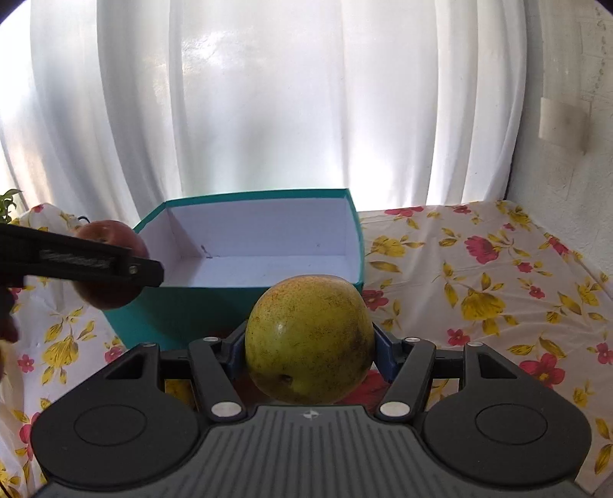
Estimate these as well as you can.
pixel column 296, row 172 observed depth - 52.0 centimeters.
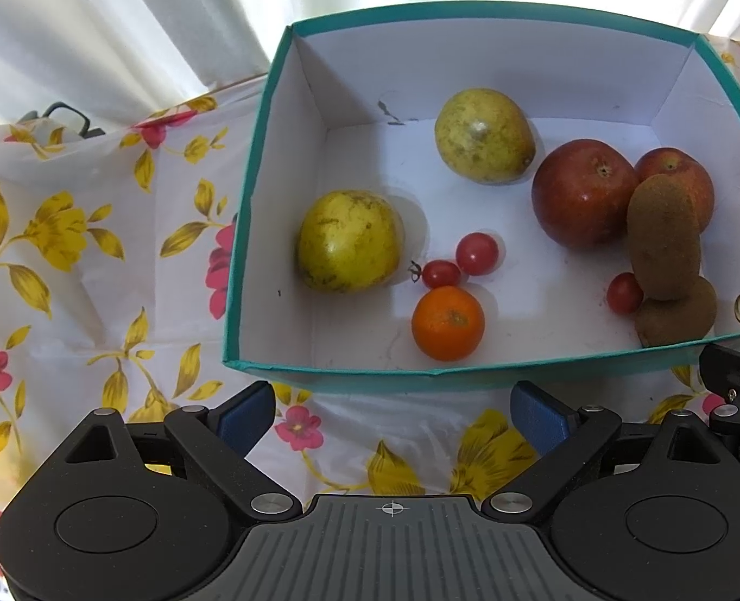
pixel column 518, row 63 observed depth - 23.0 centimeters.
